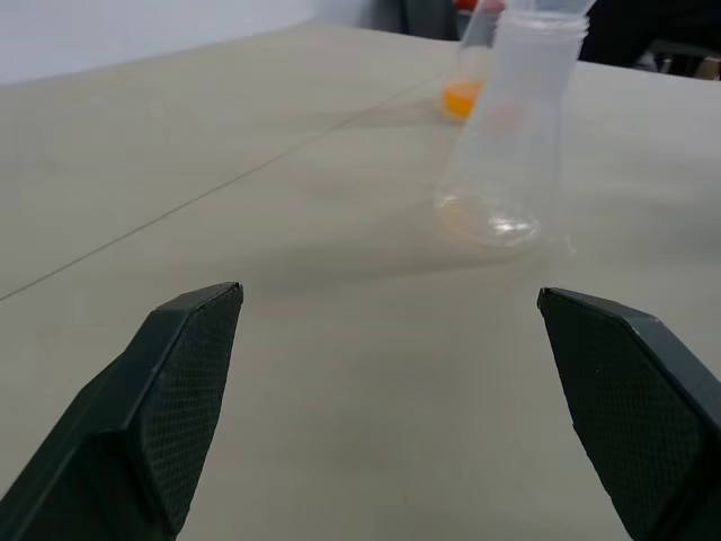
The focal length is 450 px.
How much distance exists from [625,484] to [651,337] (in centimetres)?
2.4

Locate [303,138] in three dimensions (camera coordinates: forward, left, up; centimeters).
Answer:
(41.3, 5.3, 12.5)

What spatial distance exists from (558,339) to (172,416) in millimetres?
76

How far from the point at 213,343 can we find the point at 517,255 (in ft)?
0.734

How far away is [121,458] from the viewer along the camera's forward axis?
5.7 cm

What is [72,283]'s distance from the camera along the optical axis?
0.807 ft

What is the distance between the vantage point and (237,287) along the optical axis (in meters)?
0.099

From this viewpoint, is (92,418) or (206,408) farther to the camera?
(206,408)

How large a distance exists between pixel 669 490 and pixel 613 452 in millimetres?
12

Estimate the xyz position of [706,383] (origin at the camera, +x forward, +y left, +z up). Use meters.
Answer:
(0.062, -0.049, -0.016)

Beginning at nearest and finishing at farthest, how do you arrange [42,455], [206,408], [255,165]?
[42,455] < [206,408] < [255,165]

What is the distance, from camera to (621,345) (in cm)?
7.2

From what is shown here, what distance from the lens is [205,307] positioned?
0.080m

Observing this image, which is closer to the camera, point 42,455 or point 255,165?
point 42,455

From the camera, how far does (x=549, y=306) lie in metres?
0.099

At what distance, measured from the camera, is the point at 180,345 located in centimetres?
6.8

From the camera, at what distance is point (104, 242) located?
0.276 meters

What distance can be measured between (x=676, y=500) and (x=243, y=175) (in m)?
0.339

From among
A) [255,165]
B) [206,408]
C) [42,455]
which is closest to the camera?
[42,455]

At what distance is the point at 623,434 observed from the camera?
0.071 meters

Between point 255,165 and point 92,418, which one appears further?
point 255,165

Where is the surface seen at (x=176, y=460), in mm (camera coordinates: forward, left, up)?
(66, 28, -28)

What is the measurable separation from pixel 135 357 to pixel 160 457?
15 millimetres
